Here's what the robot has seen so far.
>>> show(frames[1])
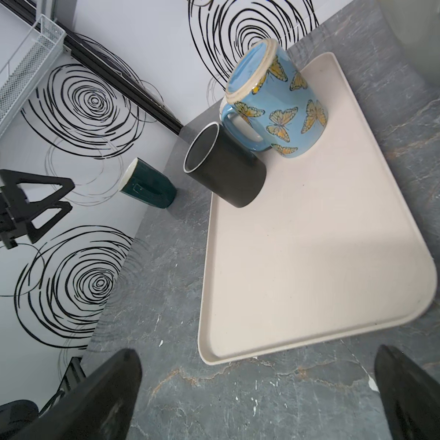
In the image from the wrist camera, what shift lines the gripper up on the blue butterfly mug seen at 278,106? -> right: 29 millimeters; up: 68 millimeters
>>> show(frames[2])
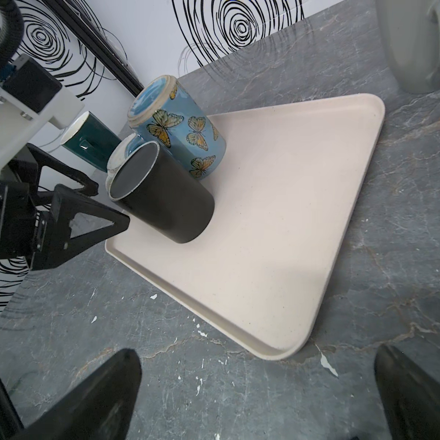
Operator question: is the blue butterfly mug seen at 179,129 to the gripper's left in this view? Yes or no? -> yes
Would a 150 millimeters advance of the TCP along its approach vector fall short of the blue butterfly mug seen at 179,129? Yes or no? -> yes
